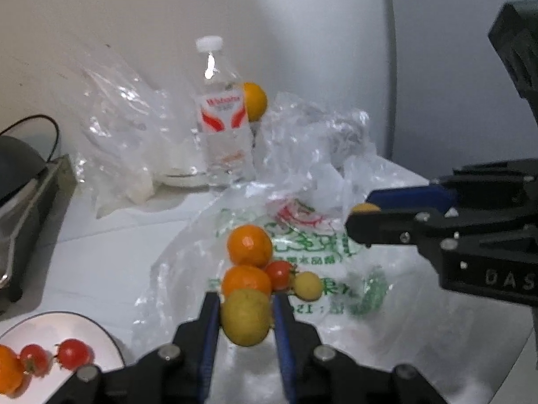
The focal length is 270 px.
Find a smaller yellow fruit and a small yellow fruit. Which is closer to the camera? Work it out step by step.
Smaller yellow fruit: pixel (306, 284), depth ≈ 22.1 cm
Small yellow fruit: pixel (247, 308), depth ≈ 11.1 cm
Depths: 11.1 < 22.1
Closer to the camera: small yellow fruit
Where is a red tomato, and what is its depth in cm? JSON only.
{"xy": [73, 352], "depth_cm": 16.3}
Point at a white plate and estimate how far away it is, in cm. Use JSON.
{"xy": [48, 328], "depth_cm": 18.5}
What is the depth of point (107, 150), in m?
0.31
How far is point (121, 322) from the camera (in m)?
0.22
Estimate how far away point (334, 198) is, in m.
0.29
